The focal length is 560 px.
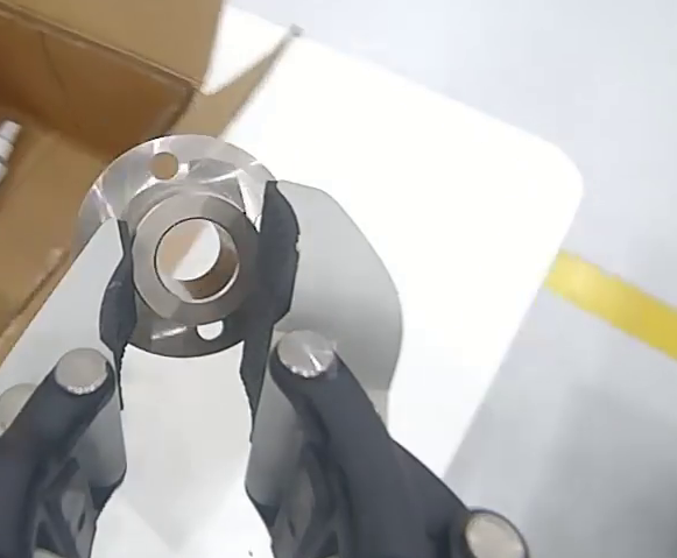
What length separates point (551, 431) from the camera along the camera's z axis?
110.2cm

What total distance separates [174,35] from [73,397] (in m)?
0.34

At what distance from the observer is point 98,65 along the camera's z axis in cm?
38.9

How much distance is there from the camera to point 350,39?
4.640ft

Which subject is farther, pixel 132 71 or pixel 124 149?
pixel 124 149

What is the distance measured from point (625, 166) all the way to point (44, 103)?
4.112 ft

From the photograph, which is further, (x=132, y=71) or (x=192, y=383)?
(x=192, y=383)

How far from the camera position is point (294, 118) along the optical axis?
1.853 ft

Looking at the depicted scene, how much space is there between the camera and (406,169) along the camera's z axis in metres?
0.56

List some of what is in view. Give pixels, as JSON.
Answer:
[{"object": "metal flange", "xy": [220, 179]}]

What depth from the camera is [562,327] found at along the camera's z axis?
3.866ft

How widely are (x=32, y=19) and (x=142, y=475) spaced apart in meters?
0.37

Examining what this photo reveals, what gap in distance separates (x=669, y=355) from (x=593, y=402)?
0.608 ft

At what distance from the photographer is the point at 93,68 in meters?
0.40

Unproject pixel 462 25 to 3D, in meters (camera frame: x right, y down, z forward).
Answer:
(0.313, -0.649, 1.466)

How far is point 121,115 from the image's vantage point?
440 mm

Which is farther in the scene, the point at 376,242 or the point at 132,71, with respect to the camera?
the point at 376,242

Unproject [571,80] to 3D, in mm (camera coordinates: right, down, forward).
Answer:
(550, -476, 1430)
